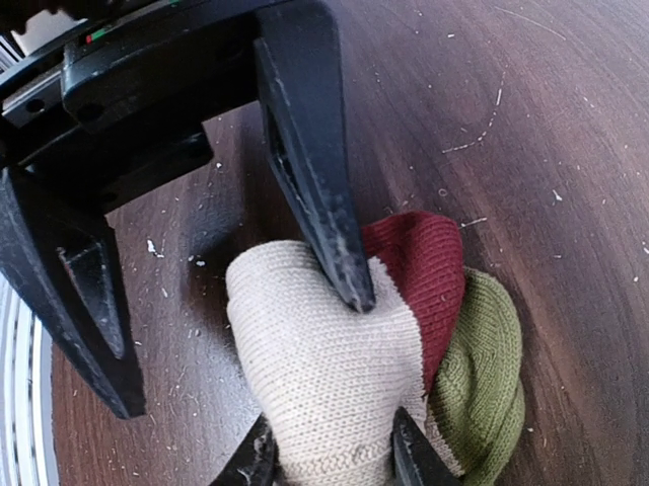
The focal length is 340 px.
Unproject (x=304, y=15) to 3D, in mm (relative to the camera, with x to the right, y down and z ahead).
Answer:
(-6, -54, 71)

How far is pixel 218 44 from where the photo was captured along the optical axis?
0.242 feet

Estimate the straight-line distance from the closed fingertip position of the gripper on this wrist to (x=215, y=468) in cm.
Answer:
6.3

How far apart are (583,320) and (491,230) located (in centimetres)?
5.1

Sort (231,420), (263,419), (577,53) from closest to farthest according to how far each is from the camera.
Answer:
(263,419), (231,420), (577,53)

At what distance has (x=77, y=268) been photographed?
9.7 centimetres

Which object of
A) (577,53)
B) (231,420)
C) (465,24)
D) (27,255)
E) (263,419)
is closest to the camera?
(27,255)

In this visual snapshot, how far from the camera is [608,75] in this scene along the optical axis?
13.5 cm

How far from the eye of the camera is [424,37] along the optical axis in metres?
0.176

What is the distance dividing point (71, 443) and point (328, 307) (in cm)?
17.9

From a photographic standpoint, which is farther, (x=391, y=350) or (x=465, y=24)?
(x=465, y=24)

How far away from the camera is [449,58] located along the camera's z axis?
0.165 meters

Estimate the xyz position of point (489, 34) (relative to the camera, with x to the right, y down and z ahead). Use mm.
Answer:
(96, -123, 166)

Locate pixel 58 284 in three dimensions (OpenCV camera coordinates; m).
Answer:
(-0.068, 0.011, 0.068)

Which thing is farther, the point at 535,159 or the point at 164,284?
the point at 164,284

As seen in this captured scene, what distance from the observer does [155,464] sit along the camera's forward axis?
0.117m

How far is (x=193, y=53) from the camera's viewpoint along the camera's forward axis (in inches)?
2.83

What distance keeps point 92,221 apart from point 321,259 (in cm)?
8.6

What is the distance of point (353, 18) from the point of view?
20.1 cm

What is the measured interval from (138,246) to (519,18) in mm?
270

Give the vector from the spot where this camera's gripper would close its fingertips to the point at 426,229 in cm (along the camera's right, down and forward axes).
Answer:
(2.8, -5.8, 1.0)

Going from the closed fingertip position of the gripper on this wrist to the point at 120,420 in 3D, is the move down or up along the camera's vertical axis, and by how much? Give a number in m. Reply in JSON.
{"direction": "down", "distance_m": 0.032}

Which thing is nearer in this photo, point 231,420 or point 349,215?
point 349,215

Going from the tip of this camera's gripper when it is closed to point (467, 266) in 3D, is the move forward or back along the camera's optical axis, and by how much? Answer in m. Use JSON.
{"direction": "forward", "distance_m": 0.028}

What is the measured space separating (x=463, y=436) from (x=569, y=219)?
93 mm

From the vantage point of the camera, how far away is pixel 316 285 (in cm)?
8.6

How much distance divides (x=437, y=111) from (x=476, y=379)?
0.119 m
